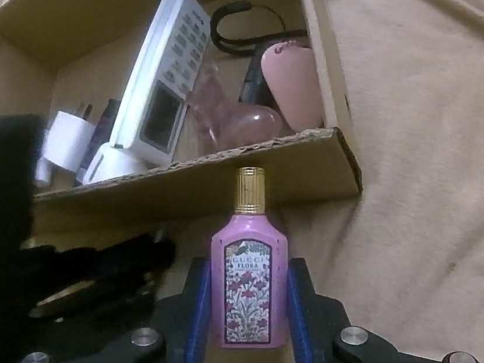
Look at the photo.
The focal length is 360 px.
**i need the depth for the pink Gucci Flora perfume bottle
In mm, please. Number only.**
109

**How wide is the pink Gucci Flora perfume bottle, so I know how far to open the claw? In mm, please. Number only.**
25

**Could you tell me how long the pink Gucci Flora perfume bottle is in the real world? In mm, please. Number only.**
61

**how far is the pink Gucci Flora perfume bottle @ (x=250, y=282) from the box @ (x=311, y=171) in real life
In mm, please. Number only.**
48

